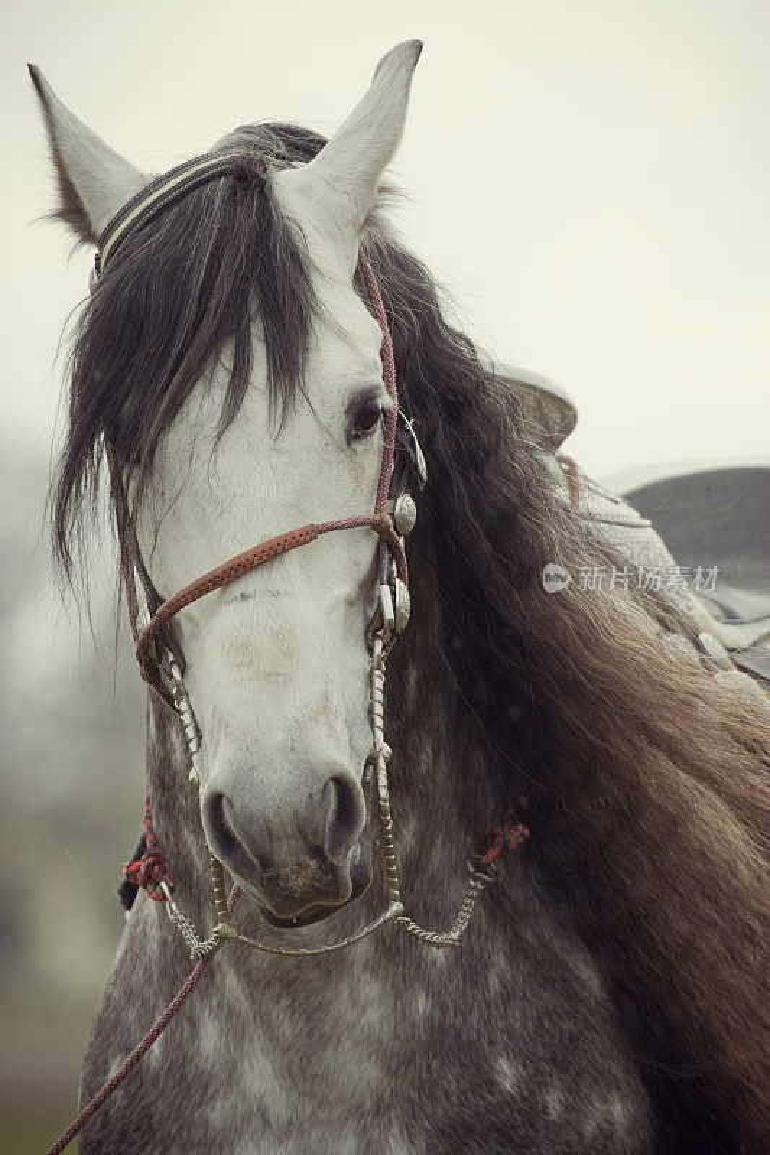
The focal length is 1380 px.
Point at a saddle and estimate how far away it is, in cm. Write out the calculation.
Position in the image: (679, 533)
Edge pixels: (497, 363), (769, 622)
Size in the image = √((769 - 497)² + (622 - 363)²) = 376 px
Actual size ≈ 38.0 cm
Distance = focal length × actual size / size in the image = 1380 × 38.0 / 376 = 139.5 cm
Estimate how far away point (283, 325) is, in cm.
69.4
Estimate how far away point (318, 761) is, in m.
0.621
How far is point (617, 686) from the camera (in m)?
0.823
